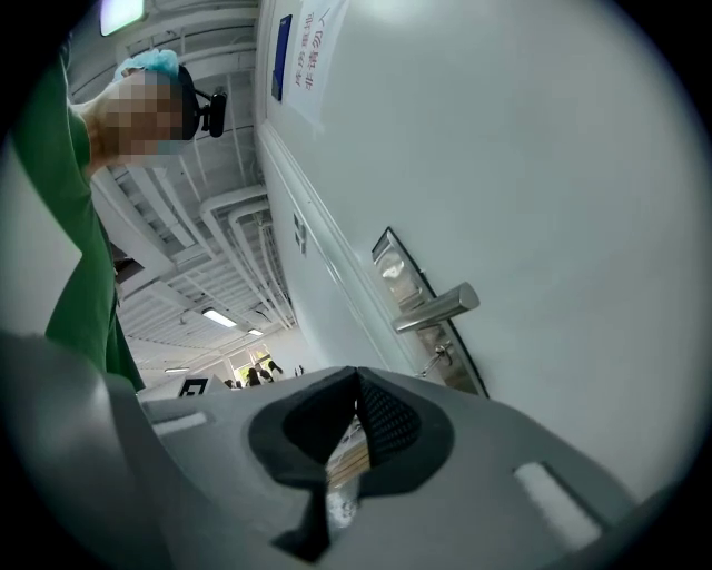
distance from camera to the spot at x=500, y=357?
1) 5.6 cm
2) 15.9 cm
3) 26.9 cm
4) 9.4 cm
2
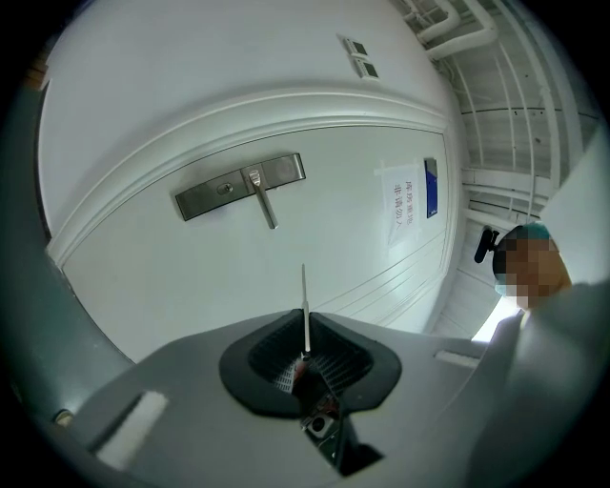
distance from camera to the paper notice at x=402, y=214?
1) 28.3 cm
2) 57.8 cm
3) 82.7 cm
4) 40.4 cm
2
